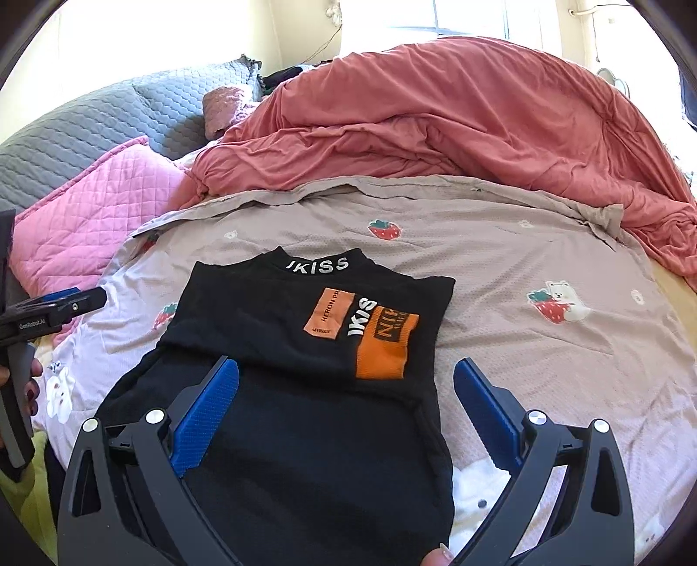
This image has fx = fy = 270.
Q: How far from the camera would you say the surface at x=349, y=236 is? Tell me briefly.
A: I'd say 432 millimeters.
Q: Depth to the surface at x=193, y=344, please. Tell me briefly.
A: Depth: 290 millimeters.
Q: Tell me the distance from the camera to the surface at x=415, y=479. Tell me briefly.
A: About 172 millimeters from the camera.
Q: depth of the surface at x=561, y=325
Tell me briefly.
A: Somewhere near 251 millimeters.
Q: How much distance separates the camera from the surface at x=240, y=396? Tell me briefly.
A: Maybe 244 millimeters.
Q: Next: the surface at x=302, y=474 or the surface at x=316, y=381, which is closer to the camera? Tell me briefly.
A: I'd say the surface at x=302, y=474.
